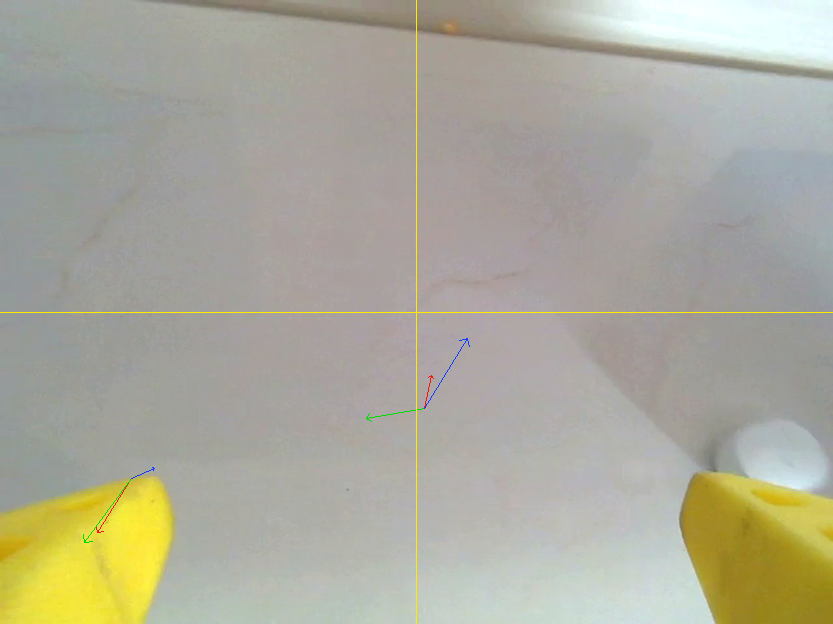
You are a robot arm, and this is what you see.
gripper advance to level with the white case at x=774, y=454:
15.2 cm
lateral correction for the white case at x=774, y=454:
19.7 cm right
